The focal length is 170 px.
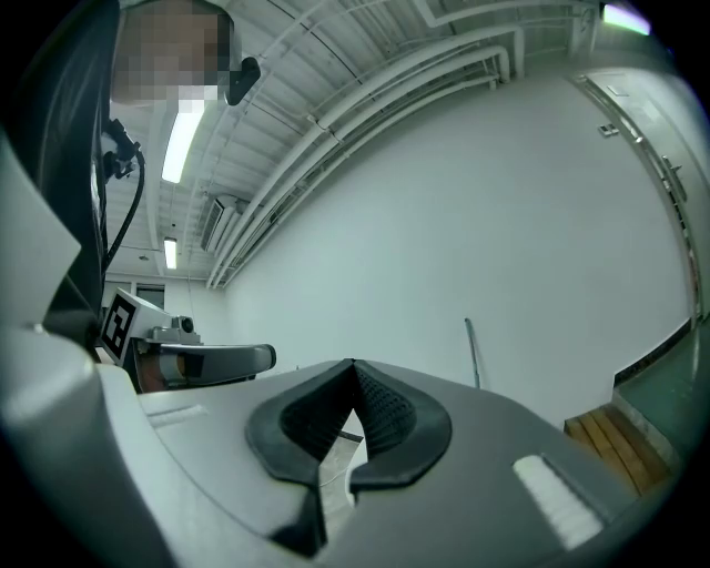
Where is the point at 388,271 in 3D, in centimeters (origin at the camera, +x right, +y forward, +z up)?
(22.3, 111.5, 1.8)

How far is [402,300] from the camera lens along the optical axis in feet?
3.43

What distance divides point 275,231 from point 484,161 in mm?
2310

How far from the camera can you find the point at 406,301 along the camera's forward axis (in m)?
1.03

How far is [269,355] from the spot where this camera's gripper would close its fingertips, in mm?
72

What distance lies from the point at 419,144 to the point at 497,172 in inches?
23.40

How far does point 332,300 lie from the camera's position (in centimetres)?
139.8

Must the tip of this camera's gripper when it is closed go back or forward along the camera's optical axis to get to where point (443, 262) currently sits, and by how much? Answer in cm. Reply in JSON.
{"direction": "forward", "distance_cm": 80.7}

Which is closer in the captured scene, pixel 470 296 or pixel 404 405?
pixel 404 405

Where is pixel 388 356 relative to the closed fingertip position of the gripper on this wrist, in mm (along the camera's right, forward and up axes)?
(231, 950, -509)

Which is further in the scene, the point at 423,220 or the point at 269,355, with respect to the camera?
the point at 423,220

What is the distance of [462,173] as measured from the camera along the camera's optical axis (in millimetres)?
854

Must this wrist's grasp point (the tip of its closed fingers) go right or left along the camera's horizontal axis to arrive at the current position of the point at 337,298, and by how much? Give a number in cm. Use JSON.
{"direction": "left", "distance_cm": 14.1}

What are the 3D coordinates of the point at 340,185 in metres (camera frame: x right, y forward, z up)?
(-0.147, 1.465, 0.826)

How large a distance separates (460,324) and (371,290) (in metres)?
0.62

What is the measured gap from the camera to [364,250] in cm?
124.6

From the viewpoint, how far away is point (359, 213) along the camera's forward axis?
1299mm

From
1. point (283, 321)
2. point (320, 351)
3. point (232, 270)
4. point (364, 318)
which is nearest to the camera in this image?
point (364, 318)

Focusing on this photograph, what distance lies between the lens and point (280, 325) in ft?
6.14

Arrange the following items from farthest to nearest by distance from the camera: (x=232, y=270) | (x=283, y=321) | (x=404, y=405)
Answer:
(x=232, y=270) > (x=283, y=321) > (x=404, y=405)

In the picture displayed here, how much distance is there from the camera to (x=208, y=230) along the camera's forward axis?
1.80 meters

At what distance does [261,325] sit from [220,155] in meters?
2.17

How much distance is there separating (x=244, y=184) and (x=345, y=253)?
1.53 m

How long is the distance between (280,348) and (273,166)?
6.919 ft

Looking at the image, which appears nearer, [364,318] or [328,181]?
[364,318]

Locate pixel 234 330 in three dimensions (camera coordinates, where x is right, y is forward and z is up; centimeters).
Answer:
(-256.0, 299.9, -119.1)

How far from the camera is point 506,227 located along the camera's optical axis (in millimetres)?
710
